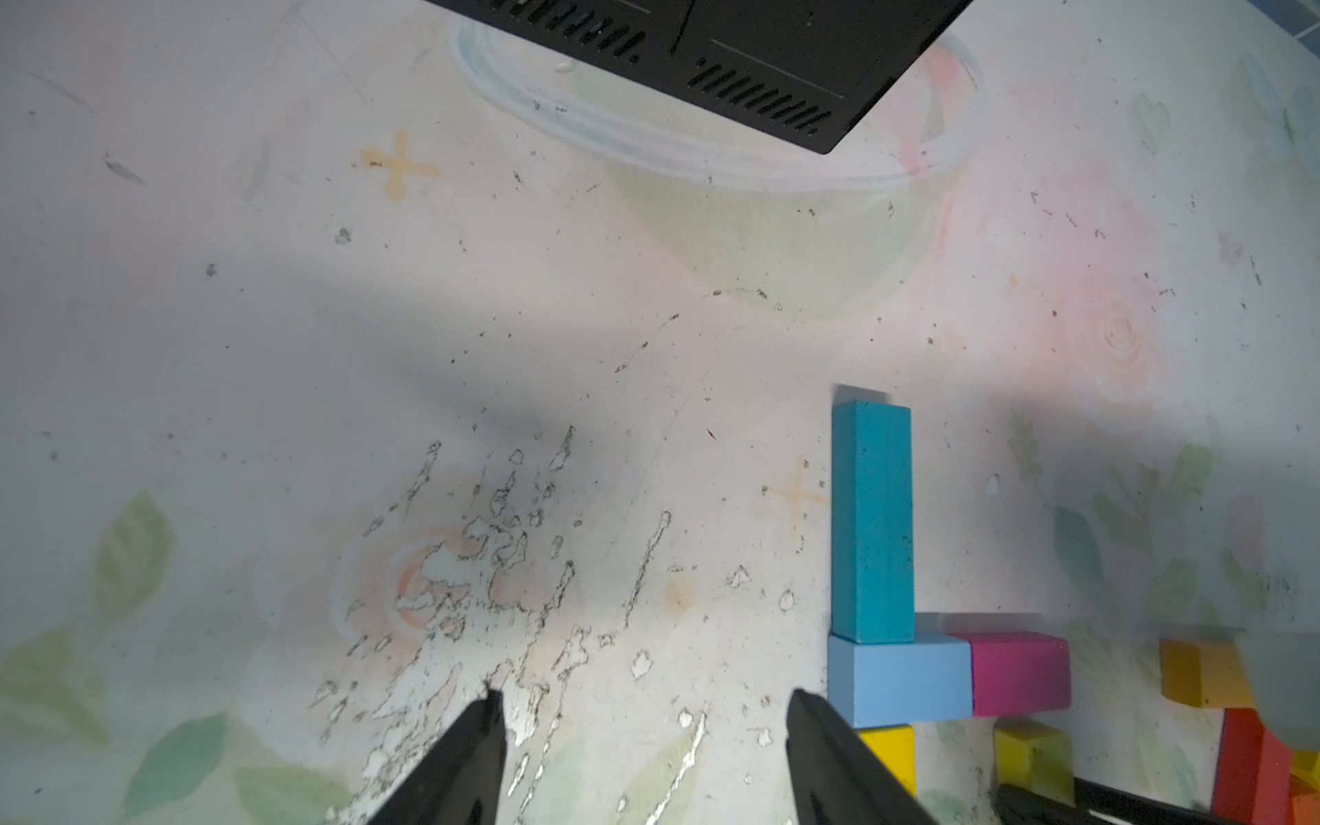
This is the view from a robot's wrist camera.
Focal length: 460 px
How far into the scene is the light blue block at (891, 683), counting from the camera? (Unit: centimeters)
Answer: 17.5 cm
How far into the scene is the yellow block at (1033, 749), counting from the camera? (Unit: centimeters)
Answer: 19.3 cm
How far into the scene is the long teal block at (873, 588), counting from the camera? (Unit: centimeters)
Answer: 17.8 cm
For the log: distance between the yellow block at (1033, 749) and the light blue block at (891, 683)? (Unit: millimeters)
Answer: 80 mm
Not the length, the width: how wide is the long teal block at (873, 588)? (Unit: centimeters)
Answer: 3.1 cm
